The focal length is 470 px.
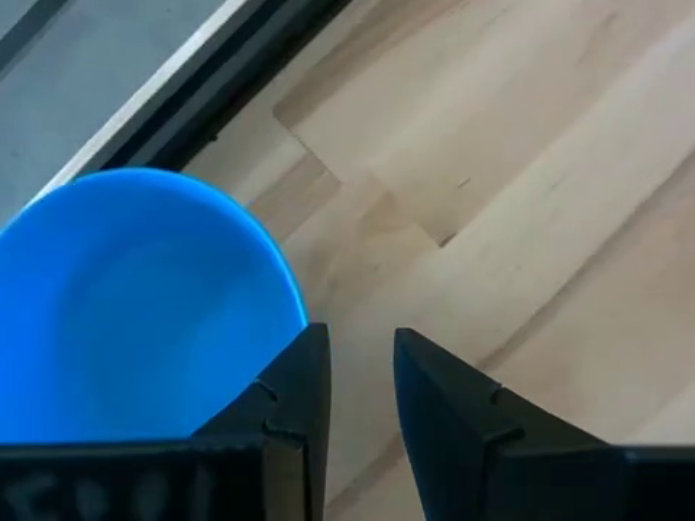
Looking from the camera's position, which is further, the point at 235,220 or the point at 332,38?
the point at 332,38

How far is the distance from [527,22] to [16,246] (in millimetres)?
201

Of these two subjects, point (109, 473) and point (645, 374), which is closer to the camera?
point (109, 473)

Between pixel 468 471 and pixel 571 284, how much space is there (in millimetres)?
121

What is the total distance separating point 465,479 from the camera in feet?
0.22

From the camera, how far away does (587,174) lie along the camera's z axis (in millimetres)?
171

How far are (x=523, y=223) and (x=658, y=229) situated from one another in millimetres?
44

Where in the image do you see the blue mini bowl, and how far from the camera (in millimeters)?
(123, 310), 179 millimeters

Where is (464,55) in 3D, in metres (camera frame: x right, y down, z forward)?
(0.044, -0.079, 0.183)

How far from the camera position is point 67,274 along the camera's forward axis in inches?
6.50

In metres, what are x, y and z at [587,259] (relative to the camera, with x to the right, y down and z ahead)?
(0.083, 0.000, 0.168)

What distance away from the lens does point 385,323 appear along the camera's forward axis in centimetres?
17.4

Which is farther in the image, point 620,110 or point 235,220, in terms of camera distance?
point 620,110

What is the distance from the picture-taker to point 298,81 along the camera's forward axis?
19.1 cm

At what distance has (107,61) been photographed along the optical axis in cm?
121.5

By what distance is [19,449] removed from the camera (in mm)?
34

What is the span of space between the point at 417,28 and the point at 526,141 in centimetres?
6.2

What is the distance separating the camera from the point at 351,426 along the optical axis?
17.1 centimetres
